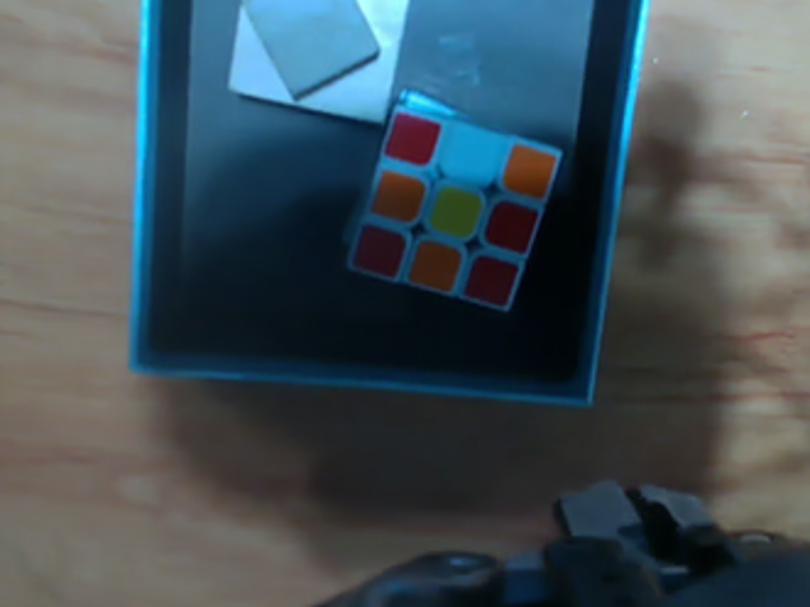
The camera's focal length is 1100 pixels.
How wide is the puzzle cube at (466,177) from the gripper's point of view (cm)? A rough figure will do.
5
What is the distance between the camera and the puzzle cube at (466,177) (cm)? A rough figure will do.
34
